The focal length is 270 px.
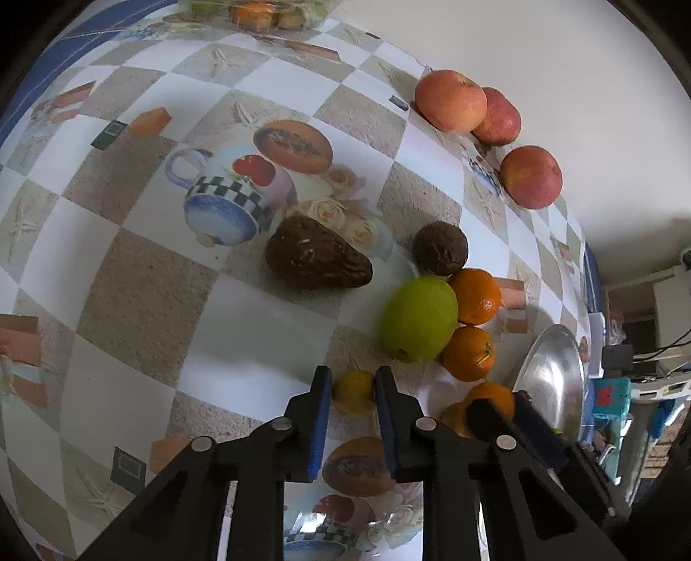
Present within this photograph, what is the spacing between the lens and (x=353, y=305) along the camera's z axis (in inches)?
5.83

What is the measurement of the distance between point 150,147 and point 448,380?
0.250 m

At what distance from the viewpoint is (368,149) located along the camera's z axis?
16.6 centimetres

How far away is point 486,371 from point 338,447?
0.103m

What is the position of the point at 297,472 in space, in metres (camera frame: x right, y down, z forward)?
(-0.015, 0.048, 0.064)

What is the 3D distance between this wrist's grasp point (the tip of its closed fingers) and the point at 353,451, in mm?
49

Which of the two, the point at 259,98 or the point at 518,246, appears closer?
the point at 259,98

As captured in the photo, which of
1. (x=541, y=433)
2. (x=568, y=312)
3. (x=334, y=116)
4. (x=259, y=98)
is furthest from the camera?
(x=568, y=312)

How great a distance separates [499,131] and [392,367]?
28.8cm

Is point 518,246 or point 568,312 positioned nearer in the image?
point 518,246

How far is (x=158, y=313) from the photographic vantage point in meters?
0.104

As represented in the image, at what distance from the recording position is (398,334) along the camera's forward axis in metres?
0.127

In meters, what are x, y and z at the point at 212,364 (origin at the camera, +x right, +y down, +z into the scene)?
(-0.065, 0.029, 0.112)

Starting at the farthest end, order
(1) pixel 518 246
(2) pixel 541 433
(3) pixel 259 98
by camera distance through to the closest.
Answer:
(1) pixel 518 246 > (3) pixel 259 98 > (2) pixel 541 433

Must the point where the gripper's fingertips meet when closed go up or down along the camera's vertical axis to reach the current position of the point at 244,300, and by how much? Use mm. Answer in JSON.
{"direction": "up", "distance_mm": 36}

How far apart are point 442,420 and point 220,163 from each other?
0.695 ft

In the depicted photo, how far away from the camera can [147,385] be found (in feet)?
0.313

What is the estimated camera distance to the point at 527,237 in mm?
243

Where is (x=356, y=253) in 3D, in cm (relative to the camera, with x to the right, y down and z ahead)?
(0.4, -2.6, 13.3)

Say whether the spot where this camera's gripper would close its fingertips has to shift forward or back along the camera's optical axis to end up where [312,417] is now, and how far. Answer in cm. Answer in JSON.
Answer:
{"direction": "back", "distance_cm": 4.7}

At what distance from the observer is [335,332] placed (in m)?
0.141

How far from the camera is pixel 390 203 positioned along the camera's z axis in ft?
0.552

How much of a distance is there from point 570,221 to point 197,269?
1.768 feet

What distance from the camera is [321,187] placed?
15.0 cm

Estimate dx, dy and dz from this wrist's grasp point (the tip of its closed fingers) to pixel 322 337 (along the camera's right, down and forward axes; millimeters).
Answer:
(-14, -17, 7)
